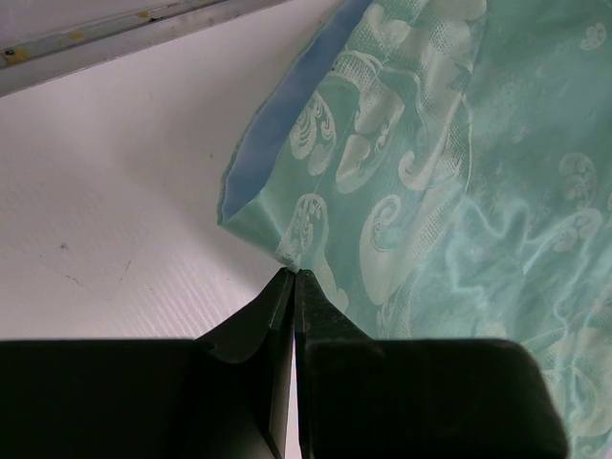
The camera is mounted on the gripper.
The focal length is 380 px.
Prompt: the cloth at x=430, y=172 further than 100 millimeters from cam
a: No b: Yes
Response: b

Prompt: Seen from the camera, which is farther off, the spot at pixel x=250, y=117 or the spot at pixel x=510, y=72?
a: the spot at pixel x=250, y=117 b: the spot at pixel x=510, y=72
Response: b

Prompt: What's the camera's distance to the spot at pixel x=65, y=333?
a: 192 millimeters b: 295 millimeters
Response: a

Prompt: closest to cam between the spot at pixel x=439, y=235 and the spot at pixel x=272, y=83?
a: the spot at pixel x=439, y=235 b: the spot at pixel x=272, y=83
Response: b

Prompt: How far away from the viewer does the spot at pixel x=122, y=178 sit?
a: 361 millimeters b: 679 millimeters c: 192 millimeters
Response: c

Prompt: What is the depth value of the spot at pixel x=163, y=199?
a: 387 millimeters b: 201 millimeters c: 743 millimeters d: 1428 millimeters
Response: b

Prompt: Determine the distance from the spot at pixel x=122, y=178 to the cloth at x=430, y=172.
a: 107 millimeters b: 188 millimeters
Response: b

